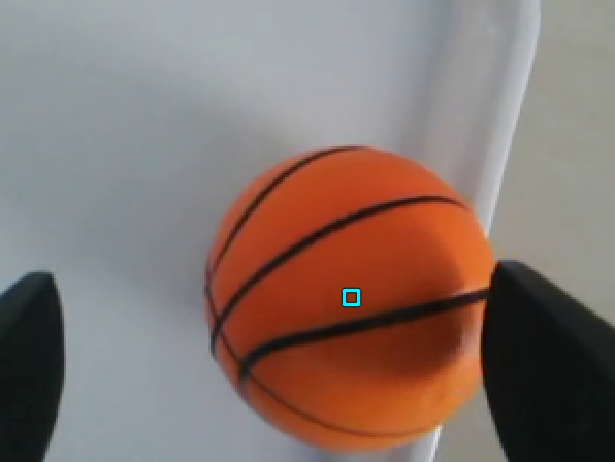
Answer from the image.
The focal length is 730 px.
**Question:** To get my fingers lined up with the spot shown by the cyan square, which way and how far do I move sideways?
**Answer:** 1.4 cm right

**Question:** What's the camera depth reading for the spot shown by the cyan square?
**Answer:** around 12.4 cm

